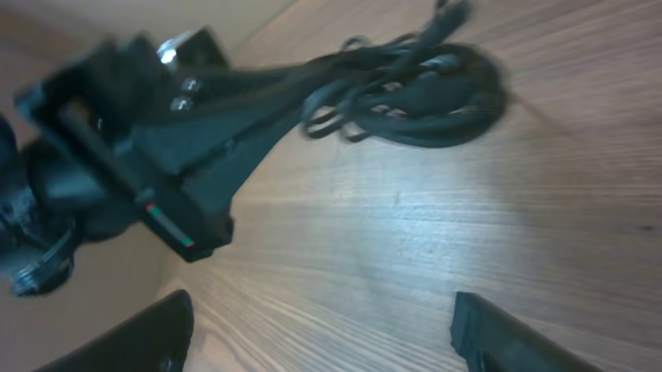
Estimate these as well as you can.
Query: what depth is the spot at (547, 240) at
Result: 0.24 m
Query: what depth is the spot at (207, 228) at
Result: 0.16 m
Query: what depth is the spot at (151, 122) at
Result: 0.13 m
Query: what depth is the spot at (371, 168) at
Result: 0.38 m
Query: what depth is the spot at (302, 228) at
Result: 0.45 m
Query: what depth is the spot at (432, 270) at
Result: 0.30 m
